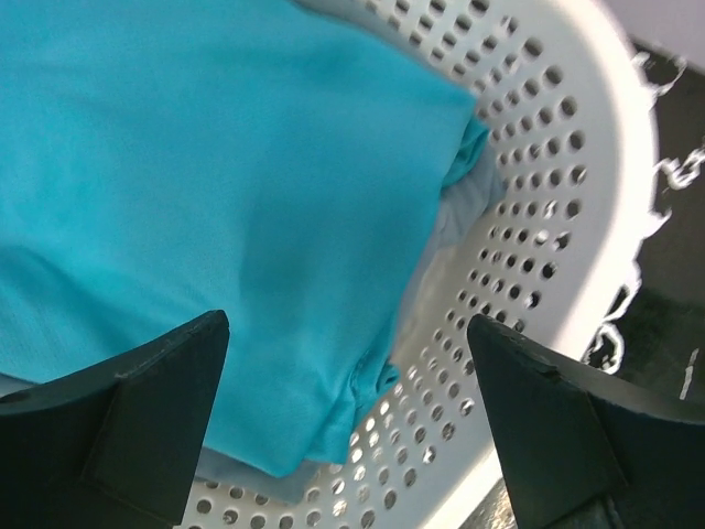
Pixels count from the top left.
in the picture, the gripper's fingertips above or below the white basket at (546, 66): below
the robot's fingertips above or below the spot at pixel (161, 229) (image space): below
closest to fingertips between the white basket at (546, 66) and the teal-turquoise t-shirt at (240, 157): the teal-turquoise t-shirt
